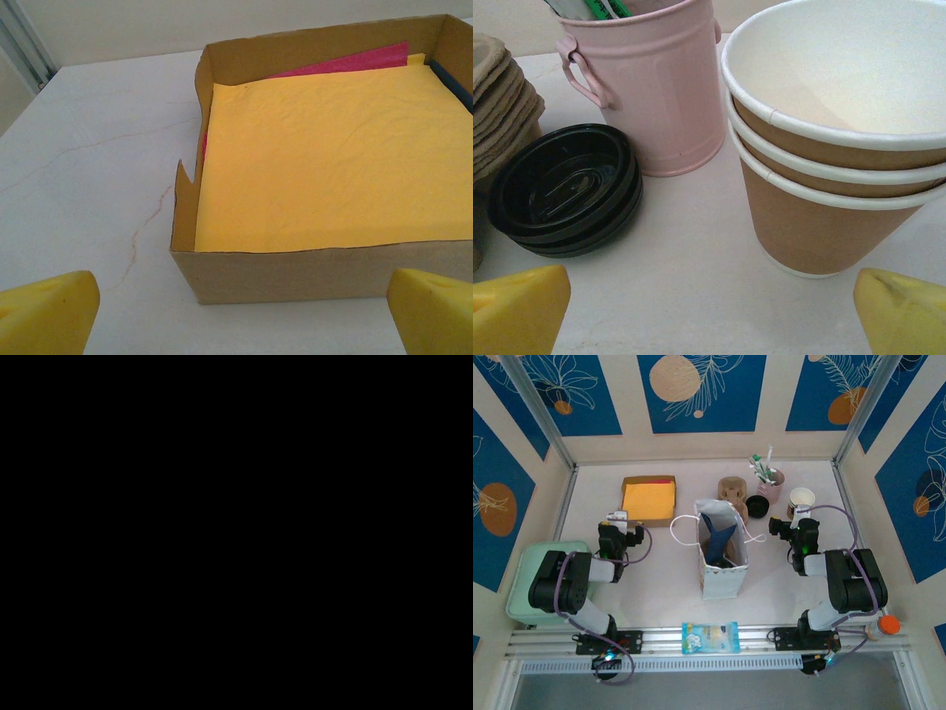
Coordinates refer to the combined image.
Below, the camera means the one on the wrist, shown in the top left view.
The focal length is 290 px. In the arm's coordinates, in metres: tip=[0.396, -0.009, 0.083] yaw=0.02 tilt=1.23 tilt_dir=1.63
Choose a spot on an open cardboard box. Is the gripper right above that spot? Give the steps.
Open cardboard box: at (296, 277)
Where the gripper would land: (255, 346)
Gap right in the image ≈ 0.020 m
Gap up in the image ≈ 0.018 m
Image right, in the arm's axes = (cos(yaw), sin(yaw)) = (cos(0.02), sin(0.02)) = (1.000, 0.020)
Image up, in the arm's axes = (-sin(yaw), cos(yaw)) = (-0.020, 1.000)
Move = gap right · image right + gap up · image up = 0.020 · (1.000, 0.020) + 0.018 · (-0.020, 1.000) = (0.020, 0.018) m
New position = tip + move = (0.396, -0.009) + (0.020, 0.018) = (0.416, 0.009) m
Distance to move = √(0.020² + 0.018²) = 0.027 m
Lined up (within 0.02 m)? 0.027 ≥ 0.02, so no
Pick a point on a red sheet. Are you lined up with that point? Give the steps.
Red sheet: at (355, 61)
Where the gripper would land: (255, 346)
Gap right in the image ≈ 0.103 m
Gap up in the image ≈ 0.223 m
Image right, in the arm's axes = (cos(yaw), sin(yaw)) = (cos(0.02), sin(0.02)) = (1.000, 0.020)
Image up, in the arm's axes = (-sin(yaw), cos(yaw)) = (-0.020, 1.000)
Move = gap right · image right + gap up · image up = 0.103 · (1.000, 0.020) + 0.223 · (-0.020, 1.000) = (0.099, 0.225) m
New position = tip + move = (0.396, -0.009) + (0.099, 0.225) = (0.495, 0.216) m
Distance to move = √(0.099² + 0.225²) = 0.246 m
Lined up (within 0.02 m)? 0.246 ≥ 0.02, so no
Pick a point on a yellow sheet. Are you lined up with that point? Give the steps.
Yellow sheet: at (325, 162)
Where the gripper would land: (255, 346)
Gap right in the image ≈ 0.054 m
Gap up in the image ≈ 0.108 m
Image right, in the arm's axes = (cos(yaw), sin(yaw)) = (cos(0.02), sin(0.02)) = (1.000, 0.020)
Image up, in the arm's axes = (-sin(yaw), cos(yaw)) = (-0.020, 1.000)
Move = gap right · image right + gap up · image up = 0.054 · (1.000, 0.020) + 0.108 · (-0.020, 1.000) = (0.052, 0.109) m
New position = tip + move = (0.396, -0.009) + (0.052, 0.109) = (0.448, 0.100) m
Distance to move = √(0.052² + 0.109²) = 0.121 m
Lined up (within 0.02 m)? 0.121 ≥ 0.02, so no
